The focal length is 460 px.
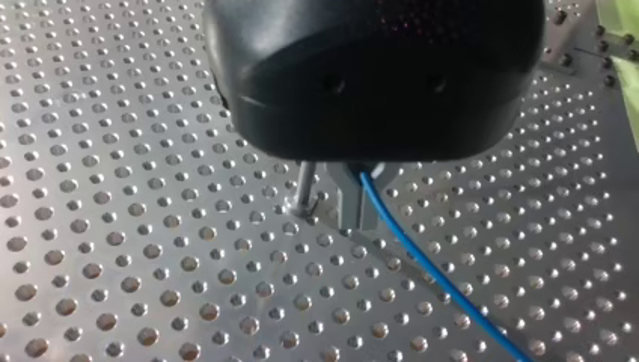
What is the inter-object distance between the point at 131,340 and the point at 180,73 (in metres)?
0.190

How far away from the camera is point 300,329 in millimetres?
220

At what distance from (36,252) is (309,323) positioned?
0.449 ft

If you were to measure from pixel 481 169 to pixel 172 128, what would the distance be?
20.4 centimetres

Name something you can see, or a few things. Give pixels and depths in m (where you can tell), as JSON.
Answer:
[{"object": "upright post", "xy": [305, 187], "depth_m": 0.253}, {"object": "blue cable", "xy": [422, 264]}]

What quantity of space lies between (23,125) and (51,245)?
93 mm

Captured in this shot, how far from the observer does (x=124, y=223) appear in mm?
241

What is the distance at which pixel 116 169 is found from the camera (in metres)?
0.262

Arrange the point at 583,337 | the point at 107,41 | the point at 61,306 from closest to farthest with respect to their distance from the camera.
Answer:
the point at 61,306
the point at 583,337
the point at 107,41

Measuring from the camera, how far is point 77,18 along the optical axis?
1.115 ft

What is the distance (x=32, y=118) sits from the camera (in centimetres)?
27.4

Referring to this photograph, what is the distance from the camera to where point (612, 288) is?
26.6 centimetres

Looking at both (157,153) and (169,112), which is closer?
(157,153)

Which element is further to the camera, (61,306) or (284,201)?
(284,201)

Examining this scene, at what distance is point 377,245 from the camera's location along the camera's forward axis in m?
0.262

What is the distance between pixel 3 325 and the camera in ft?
0.658

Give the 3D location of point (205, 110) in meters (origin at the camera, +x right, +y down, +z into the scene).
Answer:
(-0.078, -0.056, 0.302)

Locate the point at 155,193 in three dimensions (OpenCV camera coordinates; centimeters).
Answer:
(-9.4, -0.1, 25.5)
